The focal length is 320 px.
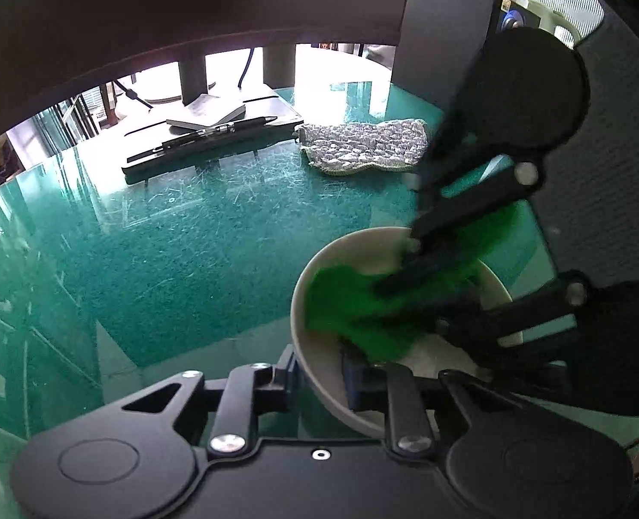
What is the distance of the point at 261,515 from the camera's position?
0.039 m

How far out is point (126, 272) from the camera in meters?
0.209

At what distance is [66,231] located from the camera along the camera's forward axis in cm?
23.8

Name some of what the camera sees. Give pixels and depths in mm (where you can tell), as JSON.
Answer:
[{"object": "dark box", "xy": [441, 43], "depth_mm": 399}, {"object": "grey knitted rag", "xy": [364, 146], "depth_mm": 329}, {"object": "green cloth", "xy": [342, 304], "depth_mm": 150}, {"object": "white bowl", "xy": [347, 245], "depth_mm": 158}, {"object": "black stand", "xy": [214, 141], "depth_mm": 322}, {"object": "green glass table", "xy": [180, 245]}]

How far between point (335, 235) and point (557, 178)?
0.174 meters

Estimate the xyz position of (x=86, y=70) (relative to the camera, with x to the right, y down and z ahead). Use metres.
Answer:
(-0.238, -0.198, 0.218)

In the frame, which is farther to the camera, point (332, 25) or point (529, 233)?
point (332, 25)

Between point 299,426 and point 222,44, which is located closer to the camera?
point 299,426

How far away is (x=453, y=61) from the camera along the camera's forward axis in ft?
1.310

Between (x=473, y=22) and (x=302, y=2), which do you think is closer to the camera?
(x=302, y=2)

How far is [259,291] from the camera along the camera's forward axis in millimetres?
205

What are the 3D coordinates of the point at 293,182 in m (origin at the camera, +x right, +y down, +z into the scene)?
(-0.024, -0.071, 0.289)

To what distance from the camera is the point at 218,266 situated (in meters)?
0.218

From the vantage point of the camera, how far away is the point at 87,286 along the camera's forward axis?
19.8 centimetres

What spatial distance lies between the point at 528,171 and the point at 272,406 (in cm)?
12.3

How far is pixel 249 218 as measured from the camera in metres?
0.252

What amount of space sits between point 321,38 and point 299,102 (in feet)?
0.400

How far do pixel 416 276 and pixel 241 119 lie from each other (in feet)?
0.936
